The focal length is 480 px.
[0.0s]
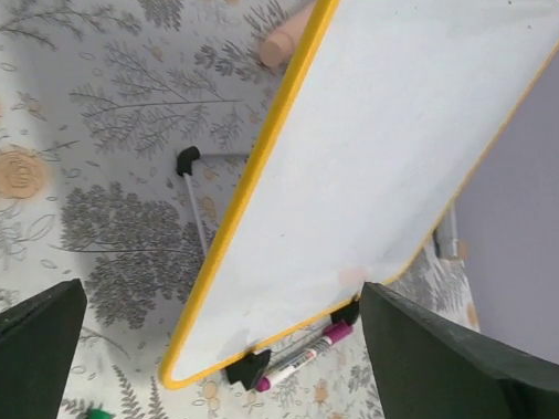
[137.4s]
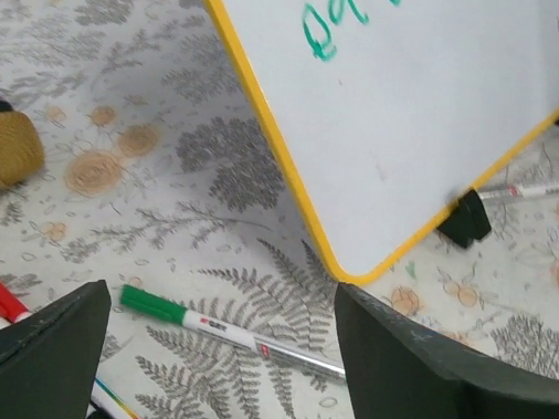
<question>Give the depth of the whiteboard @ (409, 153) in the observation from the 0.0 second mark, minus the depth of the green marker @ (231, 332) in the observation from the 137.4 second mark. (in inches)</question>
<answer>1.6 inches</answer>
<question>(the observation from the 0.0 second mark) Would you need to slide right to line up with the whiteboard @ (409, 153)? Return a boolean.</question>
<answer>true</answer>
